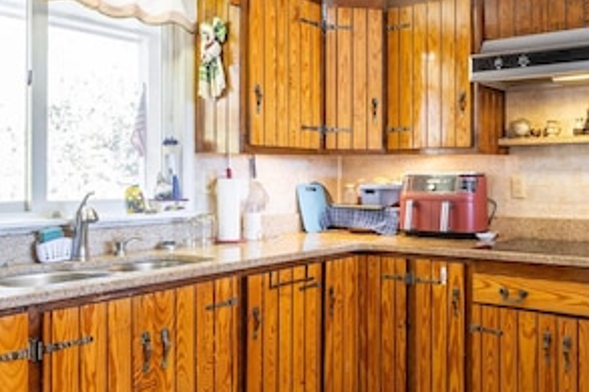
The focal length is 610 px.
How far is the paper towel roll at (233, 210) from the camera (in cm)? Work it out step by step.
Endpoints: (231, 177), (231, 242)
True span ~ 31.1 cm
Span in pixels = 242 - 177 = 65 px
Depth = focal length * true span / span in pixels = 610 * 31.1 / 65 = 291.9 cm
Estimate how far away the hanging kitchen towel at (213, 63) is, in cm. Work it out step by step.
Endpoints: (214, 16), (212, 99)
True span ~ 38.2 cm
Span in pixels = sqrt((214 - 212)**2 + (99 - 16)**2) = 83 px
Depth = focal length * true span / span in pixels = 610 * 38.2 / 83 = 280.7 cm
